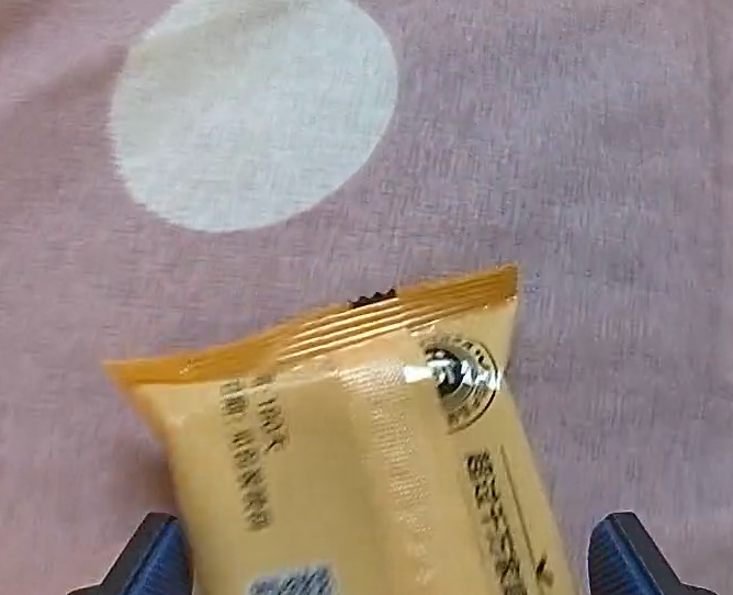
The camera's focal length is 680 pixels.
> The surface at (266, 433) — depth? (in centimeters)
10.9cm
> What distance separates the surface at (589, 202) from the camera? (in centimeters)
14.6cm
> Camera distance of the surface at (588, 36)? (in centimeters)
15.8cm
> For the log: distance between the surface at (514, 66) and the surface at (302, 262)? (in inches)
2.8in
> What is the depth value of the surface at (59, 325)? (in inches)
5.4in
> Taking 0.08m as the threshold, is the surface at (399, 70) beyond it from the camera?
yes
